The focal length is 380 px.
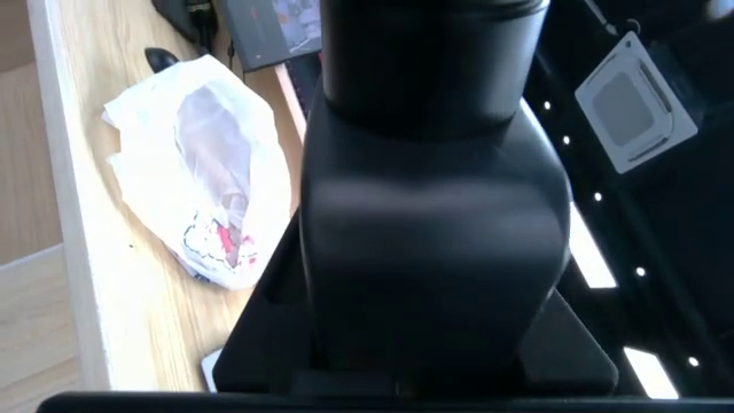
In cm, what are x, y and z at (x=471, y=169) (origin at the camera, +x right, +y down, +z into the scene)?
(1.5, -0.5, 5.3)

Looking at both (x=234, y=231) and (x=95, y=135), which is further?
(x=234, y=231)

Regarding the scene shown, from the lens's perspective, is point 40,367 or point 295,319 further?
point 40,367

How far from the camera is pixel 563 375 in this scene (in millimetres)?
67

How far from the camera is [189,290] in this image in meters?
0.430

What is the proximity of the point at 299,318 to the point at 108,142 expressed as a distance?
0.404 meters

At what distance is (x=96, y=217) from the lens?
326mm

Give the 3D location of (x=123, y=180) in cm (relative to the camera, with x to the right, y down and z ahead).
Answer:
(-23.4, -2.5, 36.1)

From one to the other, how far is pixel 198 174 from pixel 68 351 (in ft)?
1.176

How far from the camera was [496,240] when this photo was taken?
0.053m

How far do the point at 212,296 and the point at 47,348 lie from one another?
8.05 inches

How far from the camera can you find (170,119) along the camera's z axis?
436 mm

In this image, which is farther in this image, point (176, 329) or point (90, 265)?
point (176, 329)

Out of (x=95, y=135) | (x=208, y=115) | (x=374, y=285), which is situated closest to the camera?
(x=374, y=285)

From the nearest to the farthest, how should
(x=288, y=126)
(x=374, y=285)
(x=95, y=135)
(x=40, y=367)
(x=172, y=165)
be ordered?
(x=374, y=285)
(x=40, y=367)
(x=95, y=135)
(x=172, y=165)
(x=288, y=126)

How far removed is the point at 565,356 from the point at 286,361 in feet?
0.172

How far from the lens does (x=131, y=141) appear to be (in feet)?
1.249

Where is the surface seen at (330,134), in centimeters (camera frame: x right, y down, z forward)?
(-0.5, -1.1, 5.6)

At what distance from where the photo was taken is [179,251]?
1.327 feet

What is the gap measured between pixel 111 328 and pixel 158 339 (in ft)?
0.185

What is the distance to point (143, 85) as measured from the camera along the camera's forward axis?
0.414 meters

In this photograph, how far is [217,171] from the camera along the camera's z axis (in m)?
0.639

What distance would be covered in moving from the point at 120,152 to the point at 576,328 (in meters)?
0.438
